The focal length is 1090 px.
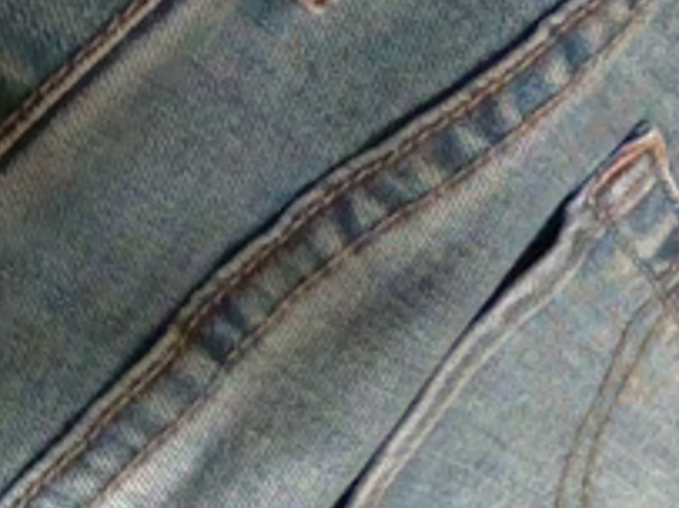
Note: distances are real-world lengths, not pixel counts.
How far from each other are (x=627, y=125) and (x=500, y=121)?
0.026 metres

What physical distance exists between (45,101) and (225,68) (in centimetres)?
2.4

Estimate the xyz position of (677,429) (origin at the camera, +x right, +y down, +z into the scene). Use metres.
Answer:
(0.071, 0.037, 0.219)

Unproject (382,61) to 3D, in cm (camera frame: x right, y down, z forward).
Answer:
(0.7, -2.9, 16.5)

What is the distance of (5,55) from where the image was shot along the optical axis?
0.146 meters

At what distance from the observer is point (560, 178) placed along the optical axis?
18.4cm

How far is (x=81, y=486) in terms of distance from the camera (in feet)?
0.551

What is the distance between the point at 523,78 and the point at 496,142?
1.1 centimetres

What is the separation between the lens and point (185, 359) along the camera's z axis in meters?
0.169

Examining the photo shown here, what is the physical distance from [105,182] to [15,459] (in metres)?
0.043

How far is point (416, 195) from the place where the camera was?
0.573 feet

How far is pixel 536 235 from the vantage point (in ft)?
0.612

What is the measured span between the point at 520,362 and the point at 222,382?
0.055 meters

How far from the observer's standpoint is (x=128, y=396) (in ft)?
0.550

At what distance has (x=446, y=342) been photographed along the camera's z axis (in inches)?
7.34

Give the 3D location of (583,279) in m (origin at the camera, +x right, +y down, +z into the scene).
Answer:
(0.045, 0.005, 0.194)

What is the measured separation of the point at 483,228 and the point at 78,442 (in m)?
0.071

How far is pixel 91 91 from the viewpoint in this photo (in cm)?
15.2
